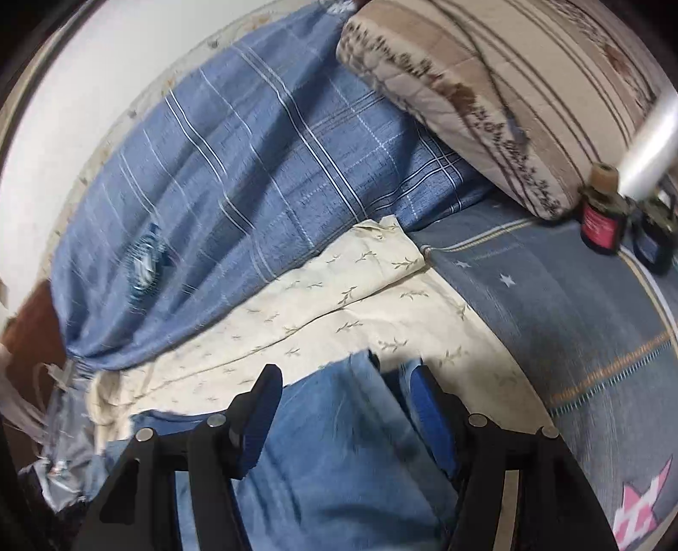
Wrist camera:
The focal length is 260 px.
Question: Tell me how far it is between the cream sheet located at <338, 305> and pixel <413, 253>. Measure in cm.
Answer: 9.4

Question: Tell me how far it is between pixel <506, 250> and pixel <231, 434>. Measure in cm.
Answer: 28.8

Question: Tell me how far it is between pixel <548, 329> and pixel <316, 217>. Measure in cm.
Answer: 30.9

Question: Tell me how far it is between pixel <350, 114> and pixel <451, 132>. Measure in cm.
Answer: 18.0

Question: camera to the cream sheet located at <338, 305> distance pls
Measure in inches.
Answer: 10.7

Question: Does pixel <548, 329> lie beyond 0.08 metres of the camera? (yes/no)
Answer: Yes

